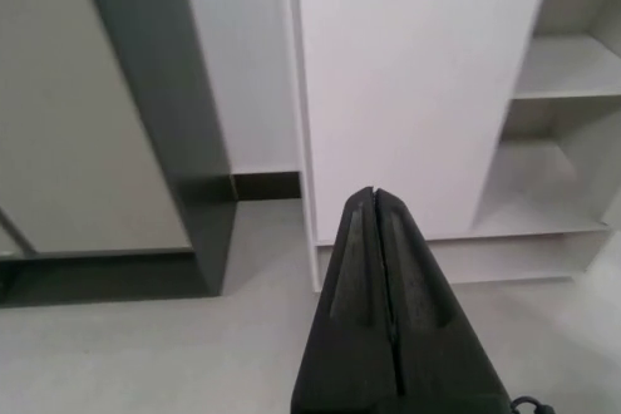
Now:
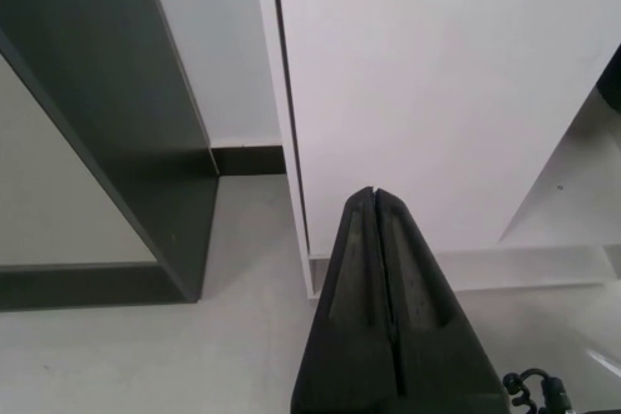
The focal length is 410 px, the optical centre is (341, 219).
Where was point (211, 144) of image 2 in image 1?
[233, 171]
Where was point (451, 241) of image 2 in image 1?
[432, 228]
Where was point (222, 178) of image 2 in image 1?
[240, 203]
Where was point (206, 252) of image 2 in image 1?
[226, 259]
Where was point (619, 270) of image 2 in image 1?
[582, 262]
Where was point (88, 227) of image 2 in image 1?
[142, 212]
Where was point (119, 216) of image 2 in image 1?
[168, 201]
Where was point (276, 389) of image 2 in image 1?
[288, 365]
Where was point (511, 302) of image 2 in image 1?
[492, 294]
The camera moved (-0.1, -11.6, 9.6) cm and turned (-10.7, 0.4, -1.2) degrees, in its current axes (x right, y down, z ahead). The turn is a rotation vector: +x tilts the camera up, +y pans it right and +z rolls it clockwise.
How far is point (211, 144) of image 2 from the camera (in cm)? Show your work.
Match in image 1: (233, 171)
Lens distortion: small
With the camera's turn undone = (233, 171) rotated by (10.7, -0.4, 1.2) degrees = (227, 88)
Shift in y = 88 − 144 = -56 px
Pixels from centre = 88 − 219 = -131 px
Depth = (focal length × move down − pixels from centre × move ahead) ÷ shift = (410 × (-11.6) − (-131) × 9.6) ÷ (-56) = (-4756 − (-1257.6)) ÷ (-56) = -3498.4 ÷ (-56) = 62.5 cm
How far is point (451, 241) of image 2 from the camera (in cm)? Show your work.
Match in image 1: (432, 228)
Lens distortion: small
With the camera's turn undone = (432, 228) rotated by (10.7, -0.4, 1.2) degrees = (431, 153)
Shift in y = 153 − 241 = -88 px
Pixels from centre = 153 − 219 = -66 px
Depth = (focal length × move down − pixels from centre × move ahead) ÷ shift = (410 × (-11.6) − (-66) × 9.6) ÷ (-88) = (-4756 − (-633.6)) ÷ (-88) = -4122.4 ÷ (-88) = 46.8 cm
